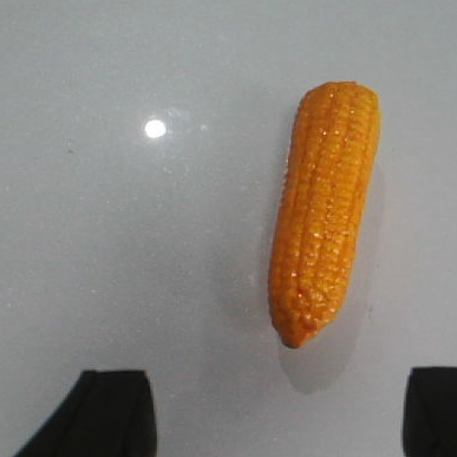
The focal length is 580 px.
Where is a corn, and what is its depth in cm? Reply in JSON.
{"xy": [335, 130], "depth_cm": 27.9}
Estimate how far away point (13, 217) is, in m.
0.306
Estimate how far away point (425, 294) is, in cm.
30.0
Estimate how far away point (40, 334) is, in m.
0.286
